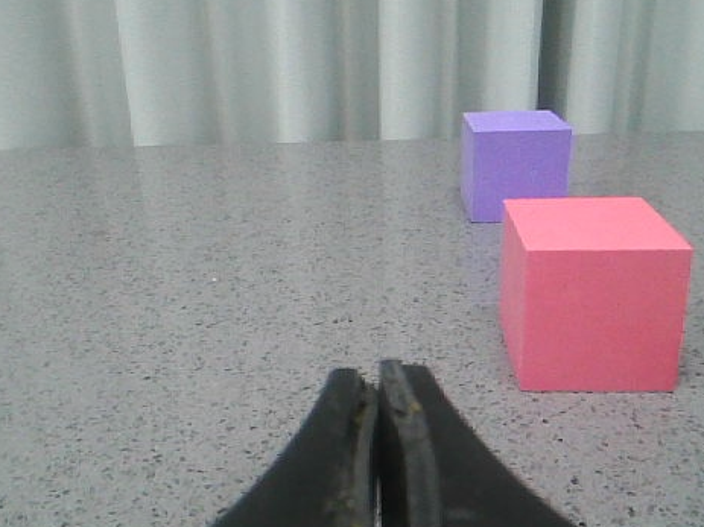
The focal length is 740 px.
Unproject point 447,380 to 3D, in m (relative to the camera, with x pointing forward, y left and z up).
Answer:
(0.305, -0.039, -0.048)

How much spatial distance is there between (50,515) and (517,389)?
17.2 centimetres

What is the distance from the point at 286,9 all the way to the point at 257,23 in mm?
38

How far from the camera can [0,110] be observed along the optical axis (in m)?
0.69

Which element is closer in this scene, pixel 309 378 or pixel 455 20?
pixel 309 378

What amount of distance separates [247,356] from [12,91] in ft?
1.61

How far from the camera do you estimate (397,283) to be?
15.64 inches

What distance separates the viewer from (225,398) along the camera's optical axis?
0.984 feet

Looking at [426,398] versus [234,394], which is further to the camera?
[234,394]

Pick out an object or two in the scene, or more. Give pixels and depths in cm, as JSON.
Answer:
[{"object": "pinkish-red cube", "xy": [595, 295], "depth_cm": 27.7}]

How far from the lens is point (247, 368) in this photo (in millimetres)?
320

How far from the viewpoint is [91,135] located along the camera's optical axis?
0.74m

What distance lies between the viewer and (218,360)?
328 millimetres

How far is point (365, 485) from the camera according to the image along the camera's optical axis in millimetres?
91

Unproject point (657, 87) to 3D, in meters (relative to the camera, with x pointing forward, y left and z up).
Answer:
(0.713, -0.296, 0.171)

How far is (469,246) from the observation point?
441mm

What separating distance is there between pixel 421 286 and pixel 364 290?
0.03m
